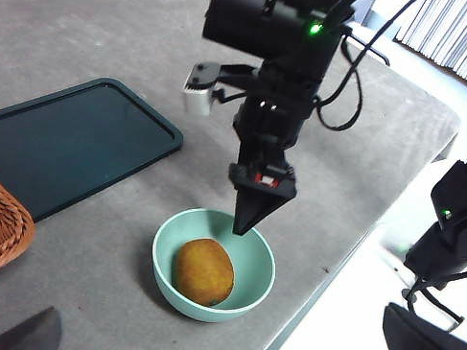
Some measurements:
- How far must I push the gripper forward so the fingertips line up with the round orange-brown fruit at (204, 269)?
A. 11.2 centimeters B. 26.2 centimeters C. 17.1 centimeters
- B
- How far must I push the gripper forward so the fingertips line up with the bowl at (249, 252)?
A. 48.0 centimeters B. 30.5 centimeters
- B
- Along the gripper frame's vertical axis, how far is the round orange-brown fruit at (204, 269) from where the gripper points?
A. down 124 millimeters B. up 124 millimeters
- A
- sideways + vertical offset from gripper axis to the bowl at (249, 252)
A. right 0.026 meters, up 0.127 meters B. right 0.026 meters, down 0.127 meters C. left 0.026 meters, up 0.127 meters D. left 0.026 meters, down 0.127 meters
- B
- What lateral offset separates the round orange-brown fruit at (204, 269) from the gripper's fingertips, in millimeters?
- left 19 millimeters
